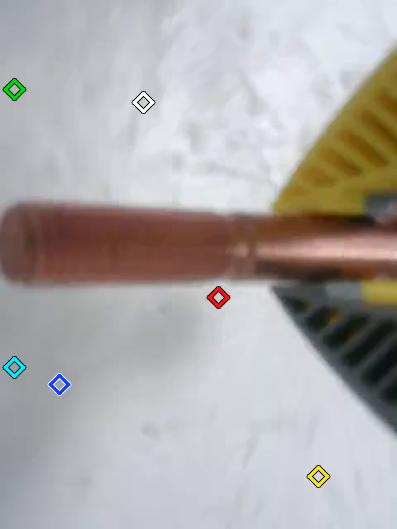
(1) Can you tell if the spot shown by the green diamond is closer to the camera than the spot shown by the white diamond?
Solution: nope
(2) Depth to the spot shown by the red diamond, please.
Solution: 15.9 cm
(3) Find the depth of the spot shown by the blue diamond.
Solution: 20.3 cm
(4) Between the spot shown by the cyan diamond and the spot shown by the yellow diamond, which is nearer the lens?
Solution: the spot shown by the yellow diamond
